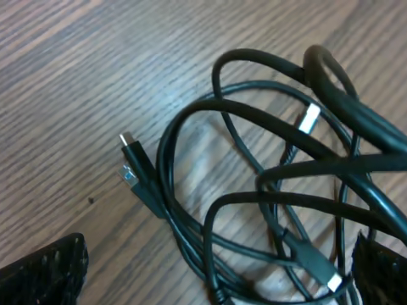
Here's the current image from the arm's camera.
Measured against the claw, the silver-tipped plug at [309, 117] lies right.
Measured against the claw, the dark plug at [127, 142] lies left.
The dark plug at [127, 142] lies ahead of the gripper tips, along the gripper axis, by 8.1 cm.
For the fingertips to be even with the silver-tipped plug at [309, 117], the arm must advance 11.1 cm.
